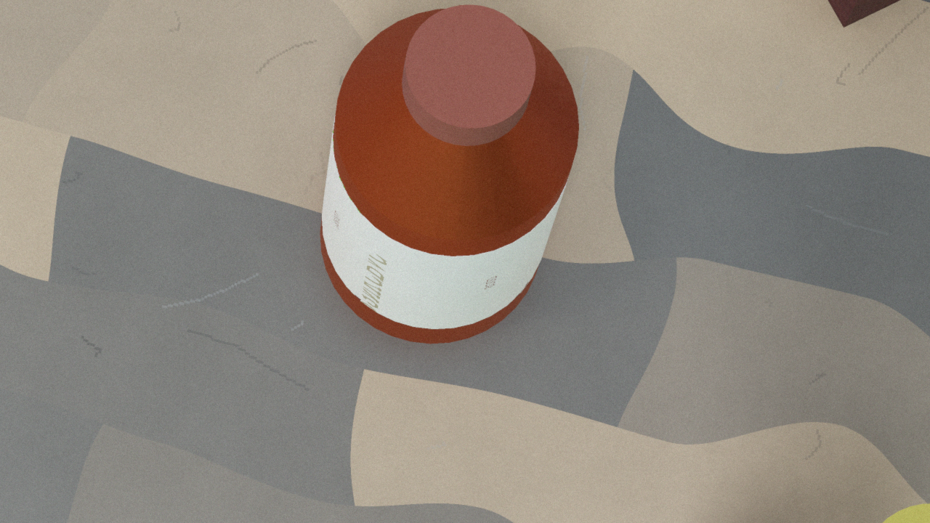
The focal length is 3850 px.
Q: distance between the point at <570, 102> and the bottle at pixel <445, 173>, in centimeters?

4.1

Depth estimate for the bottle at pixel <445, 173>, please. Report lengths in centimeters.

90.0

Could you estimate how far the point at <570, 102> is from the camera, in centimeters?

92.2

Estimate the camera's range to the point at <818, 124>. Report lengths in centimeters.

103.0

So how far away from us is the point at <325, 109> in this picture, in centimeters?

102.1

Compared with the point at <474, 79>, is the point at <511, 13> farther from the camera?

yes

Can you tell how far the point at <422, 211> is from the camera, in centimeters?

90.9

